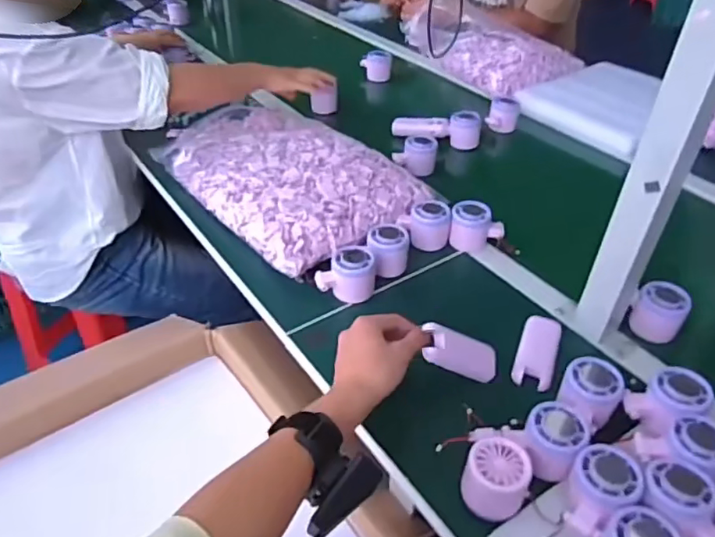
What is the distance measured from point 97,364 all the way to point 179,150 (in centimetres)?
38.8

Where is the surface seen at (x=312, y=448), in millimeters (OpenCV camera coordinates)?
(-35, 141, 439)

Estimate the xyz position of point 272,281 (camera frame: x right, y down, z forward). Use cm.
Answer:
(-12.0, 1.8, 79.3)

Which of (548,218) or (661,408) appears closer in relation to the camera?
(661,408)

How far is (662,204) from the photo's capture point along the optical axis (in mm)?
545

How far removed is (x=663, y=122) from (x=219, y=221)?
596 millimetres

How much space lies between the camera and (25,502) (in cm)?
65.7

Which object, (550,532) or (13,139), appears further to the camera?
(13,139)

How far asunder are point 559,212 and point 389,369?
95.6cm

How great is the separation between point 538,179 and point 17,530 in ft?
3.867

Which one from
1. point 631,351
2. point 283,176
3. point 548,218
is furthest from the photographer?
point 548,218

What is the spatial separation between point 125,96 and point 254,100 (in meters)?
0.375

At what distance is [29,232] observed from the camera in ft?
3.278

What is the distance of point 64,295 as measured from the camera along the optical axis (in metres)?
1.078

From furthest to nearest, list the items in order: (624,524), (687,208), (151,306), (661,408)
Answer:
(151,306)
(687,208)
(661,408)
(624,524)

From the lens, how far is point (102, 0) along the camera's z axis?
1668 mm

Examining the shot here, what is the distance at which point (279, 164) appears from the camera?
0.863 metres

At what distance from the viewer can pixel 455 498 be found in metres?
0.525

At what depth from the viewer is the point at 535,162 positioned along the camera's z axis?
130.2 centimetres

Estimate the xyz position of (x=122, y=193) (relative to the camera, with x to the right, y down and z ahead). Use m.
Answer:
(-0.443, -0.142, 1.056)

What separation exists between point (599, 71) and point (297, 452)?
3.737 feet

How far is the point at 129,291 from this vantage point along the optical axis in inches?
43.85

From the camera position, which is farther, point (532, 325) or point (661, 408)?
point (532, 325)
